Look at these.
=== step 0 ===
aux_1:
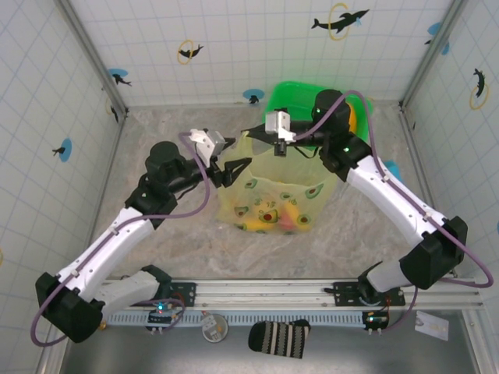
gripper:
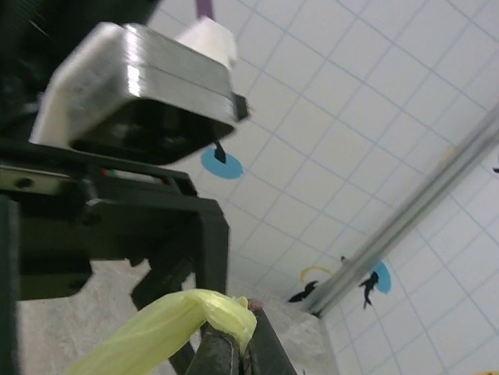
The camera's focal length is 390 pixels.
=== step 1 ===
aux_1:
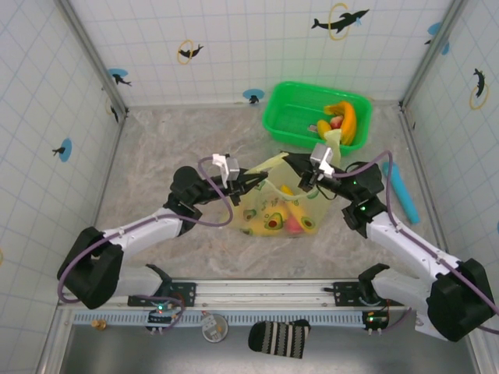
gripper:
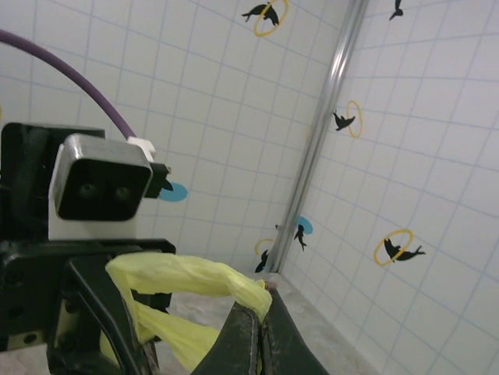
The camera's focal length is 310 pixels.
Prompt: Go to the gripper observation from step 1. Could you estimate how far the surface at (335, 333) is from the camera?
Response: 27.6 inches

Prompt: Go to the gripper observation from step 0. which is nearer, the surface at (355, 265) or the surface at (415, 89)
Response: the surface at (415, 89)

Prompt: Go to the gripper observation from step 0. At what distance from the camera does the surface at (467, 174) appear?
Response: 28.6 inches

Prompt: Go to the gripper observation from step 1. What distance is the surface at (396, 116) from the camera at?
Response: 27.0 inches

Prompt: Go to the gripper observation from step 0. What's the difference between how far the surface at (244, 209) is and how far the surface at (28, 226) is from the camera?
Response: 25.2 inches

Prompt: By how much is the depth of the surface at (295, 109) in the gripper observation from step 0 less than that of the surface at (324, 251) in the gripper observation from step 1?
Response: 5.8 inches

